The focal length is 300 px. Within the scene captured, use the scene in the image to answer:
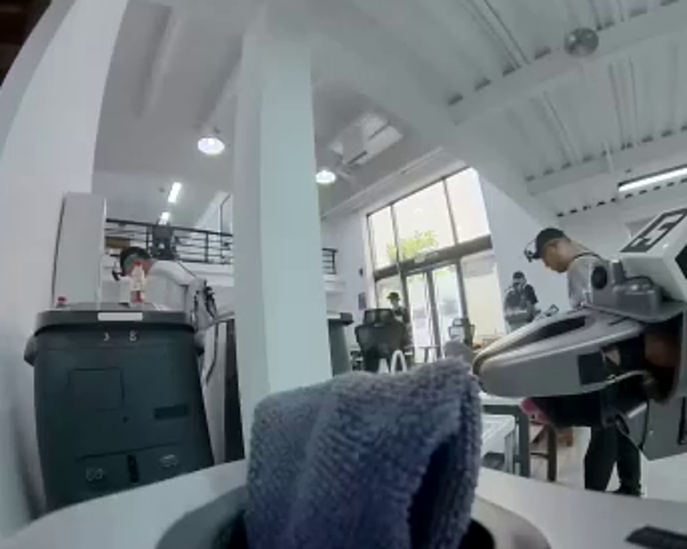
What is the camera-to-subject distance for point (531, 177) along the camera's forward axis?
3376 millimetres

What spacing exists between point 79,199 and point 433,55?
2.437 meters

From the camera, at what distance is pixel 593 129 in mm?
2353

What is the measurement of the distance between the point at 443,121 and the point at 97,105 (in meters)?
2.869

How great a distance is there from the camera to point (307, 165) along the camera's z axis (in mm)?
999

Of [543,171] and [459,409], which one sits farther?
[543,171]

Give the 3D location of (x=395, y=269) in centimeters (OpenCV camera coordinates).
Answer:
(109.2, -11.2, 631.2)

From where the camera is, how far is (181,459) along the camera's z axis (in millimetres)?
790

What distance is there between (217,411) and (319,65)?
1868 millimetres

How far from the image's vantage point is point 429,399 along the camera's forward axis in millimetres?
60

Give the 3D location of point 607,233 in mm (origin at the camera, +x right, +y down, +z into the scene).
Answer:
(4122, -718, 3877)

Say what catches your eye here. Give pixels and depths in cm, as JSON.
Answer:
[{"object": "cloth", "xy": [361, 479], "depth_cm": 5.7}, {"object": "black bin", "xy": [123, 403], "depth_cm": 72.4}]

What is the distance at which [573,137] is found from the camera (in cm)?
252.5

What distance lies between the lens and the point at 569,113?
7.231 ft

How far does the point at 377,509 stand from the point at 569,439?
3.239 m

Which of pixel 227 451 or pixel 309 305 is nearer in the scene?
pixel 309 305

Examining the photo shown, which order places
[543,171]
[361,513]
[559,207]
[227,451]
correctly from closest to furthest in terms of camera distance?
[361,513], [227,451], [543,171], [559,207]

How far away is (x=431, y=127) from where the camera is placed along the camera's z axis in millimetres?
2088
